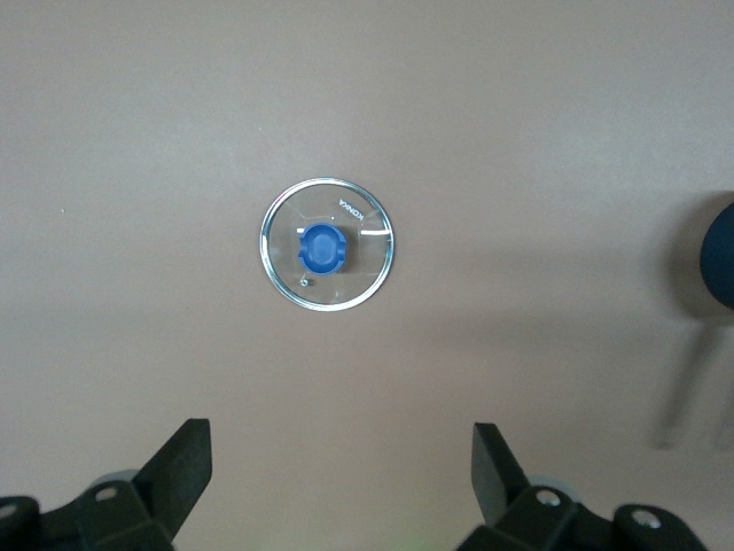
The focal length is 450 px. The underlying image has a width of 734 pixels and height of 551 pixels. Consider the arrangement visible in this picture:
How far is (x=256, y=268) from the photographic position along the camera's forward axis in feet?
1.928

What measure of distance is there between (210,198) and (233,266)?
93mm

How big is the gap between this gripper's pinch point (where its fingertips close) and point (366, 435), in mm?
484

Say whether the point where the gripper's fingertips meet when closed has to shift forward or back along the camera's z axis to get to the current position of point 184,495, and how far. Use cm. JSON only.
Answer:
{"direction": "back", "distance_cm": 3.4}

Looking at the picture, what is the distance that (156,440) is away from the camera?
0.635 meters

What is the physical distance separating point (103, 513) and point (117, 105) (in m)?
0.597

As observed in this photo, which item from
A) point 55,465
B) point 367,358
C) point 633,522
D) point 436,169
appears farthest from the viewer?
point 55,465

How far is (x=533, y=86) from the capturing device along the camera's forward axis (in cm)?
53.8

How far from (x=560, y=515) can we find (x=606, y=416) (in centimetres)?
59.5

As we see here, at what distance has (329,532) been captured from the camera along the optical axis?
65.1cm

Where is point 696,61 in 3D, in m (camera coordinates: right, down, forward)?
(0.390, -0.261, 0.527)

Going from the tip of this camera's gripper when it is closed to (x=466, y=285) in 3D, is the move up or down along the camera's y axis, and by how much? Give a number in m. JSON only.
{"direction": "up", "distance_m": 0.056}

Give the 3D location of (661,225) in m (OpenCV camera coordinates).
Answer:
(0.369, -0.070, 0.560)

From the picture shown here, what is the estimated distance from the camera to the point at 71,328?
2.004 ft

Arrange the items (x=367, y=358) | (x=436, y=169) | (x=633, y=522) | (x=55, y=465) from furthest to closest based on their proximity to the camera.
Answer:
(x=55, y=465) > (x=367, y=358) > (x=436, y=169) > (x=633, y=522)

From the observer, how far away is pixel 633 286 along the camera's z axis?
57.4cm

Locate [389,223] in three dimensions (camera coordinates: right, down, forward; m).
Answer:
(0.024, -0.073, 0.570)

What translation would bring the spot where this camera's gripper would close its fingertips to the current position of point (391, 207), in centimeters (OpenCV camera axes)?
(3.7, -15.6, 40.4)

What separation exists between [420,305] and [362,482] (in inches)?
10.69

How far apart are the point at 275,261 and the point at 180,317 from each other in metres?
0.155

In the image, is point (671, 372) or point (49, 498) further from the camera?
point (49, 498)

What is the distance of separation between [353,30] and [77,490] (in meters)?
0.751

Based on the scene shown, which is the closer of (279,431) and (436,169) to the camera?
(436,169)

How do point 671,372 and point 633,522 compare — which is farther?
point 671,372

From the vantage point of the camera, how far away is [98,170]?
1.879 ft

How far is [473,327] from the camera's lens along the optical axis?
591 mm

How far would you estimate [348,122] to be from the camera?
1.814ft
